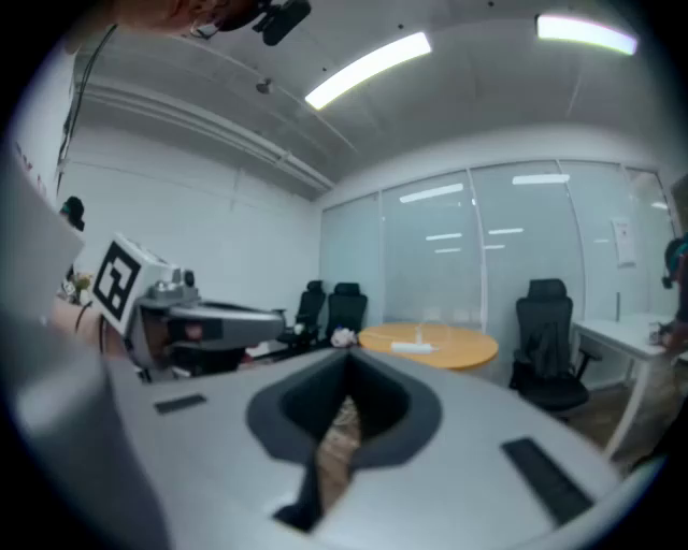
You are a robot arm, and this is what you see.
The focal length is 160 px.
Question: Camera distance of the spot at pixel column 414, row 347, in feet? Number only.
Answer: 3

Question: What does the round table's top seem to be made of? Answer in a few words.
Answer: Wood or wood-look laminate

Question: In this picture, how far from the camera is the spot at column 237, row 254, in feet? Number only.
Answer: 6

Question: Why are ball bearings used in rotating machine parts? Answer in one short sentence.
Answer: They reduce friction so that the parts can turn smoothly.

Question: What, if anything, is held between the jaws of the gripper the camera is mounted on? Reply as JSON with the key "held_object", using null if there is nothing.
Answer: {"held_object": null}

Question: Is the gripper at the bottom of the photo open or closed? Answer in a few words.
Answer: At least partly open

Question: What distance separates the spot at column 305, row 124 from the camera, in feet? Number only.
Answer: 6

